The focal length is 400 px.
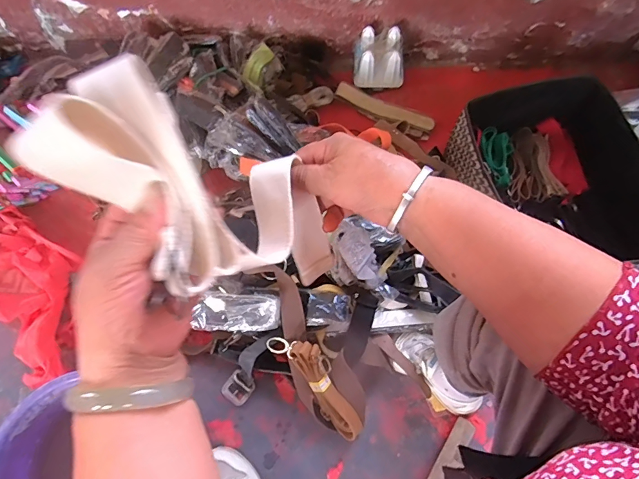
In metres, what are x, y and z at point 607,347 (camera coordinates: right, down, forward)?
(0.195, 0.073, 0.266)

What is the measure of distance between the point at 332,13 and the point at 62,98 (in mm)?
919

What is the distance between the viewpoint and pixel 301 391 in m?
0.703

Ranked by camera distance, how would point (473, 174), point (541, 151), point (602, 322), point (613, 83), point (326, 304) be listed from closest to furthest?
point (602, 322) < point (326, 304) < point (473, 174) < point (541, 151) < point (613, 83)

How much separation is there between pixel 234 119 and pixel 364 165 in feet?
1.859

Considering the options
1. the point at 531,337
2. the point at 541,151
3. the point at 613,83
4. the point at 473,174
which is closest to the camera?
the point at 531,337

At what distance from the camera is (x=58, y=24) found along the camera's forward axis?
1.035 metres

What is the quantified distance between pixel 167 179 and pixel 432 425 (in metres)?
0.698

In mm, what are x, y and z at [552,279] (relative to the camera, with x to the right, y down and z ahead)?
(162, 28, 273)

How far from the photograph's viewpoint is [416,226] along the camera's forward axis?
305 mm

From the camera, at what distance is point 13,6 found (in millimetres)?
1011

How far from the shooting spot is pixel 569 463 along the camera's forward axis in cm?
25.1

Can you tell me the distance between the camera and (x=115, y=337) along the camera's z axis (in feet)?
0.771

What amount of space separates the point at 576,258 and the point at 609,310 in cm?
4.0

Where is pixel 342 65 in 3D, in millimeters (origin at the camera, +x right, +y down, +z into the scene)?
(63, -476, 1088)

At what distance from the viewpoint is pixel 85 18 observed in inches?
40.04

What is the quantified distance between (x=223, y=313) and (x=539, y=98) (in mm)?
801

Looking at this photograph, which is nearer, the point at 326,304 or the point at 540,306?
the point at 540,306

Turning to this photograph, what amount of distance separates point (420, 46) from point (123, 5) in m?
0.747

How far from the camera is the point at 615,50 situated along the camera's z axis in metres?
1.002

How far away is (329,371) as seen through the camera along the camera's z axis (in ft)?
2.250

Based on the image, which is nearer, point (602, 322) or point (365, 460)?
point (602, 322)

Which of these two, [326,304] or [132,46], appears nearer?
[326,304]
